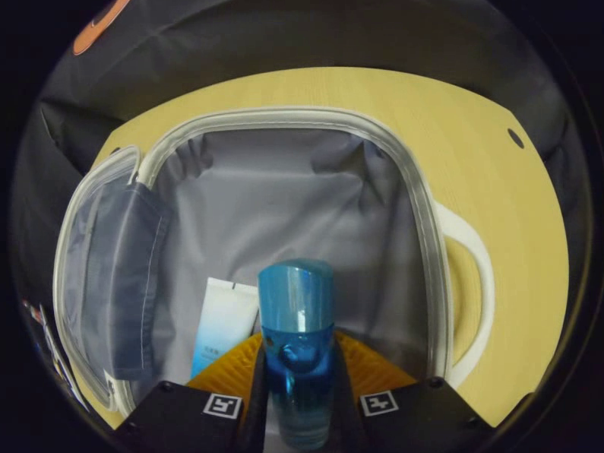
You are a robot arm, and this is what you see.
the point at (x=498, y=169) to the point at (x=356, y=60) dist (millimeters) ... 374
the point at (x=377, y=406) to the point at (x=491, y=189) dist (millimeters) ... 313
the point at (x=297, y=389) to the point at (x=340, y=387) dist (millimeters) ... 36
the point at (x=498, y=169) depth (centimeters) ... 26.1
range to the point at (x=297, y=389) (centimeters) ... 10.2
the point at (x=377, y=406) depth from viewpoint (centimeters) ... 6.0
